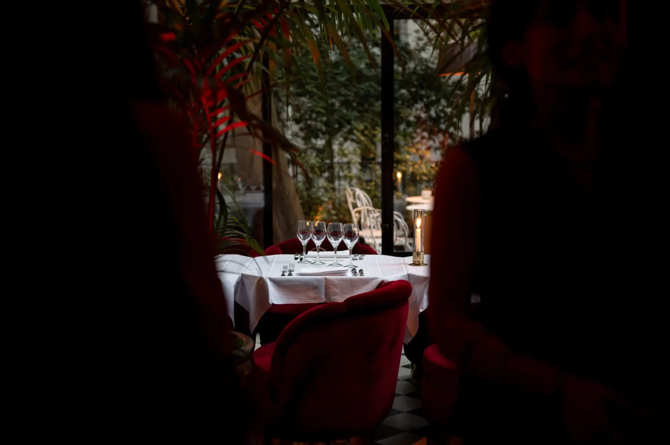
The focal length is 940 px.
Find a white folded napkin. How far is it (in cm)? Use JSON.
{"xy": [322, 271], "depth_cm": 420.1}
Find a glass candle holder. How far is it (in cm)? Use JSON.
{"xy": [418, 237], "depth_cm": 451.3}
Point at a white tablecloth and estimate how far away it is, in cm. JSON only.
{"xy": [313, 289], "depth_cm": 411.8}
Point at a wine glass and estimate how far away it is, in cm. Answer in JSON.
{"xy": [335, 239], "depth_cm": 444.3}
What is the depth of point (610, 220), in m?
2.26
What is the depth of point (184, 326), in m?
2.08
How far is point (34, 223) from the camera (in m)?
2.06
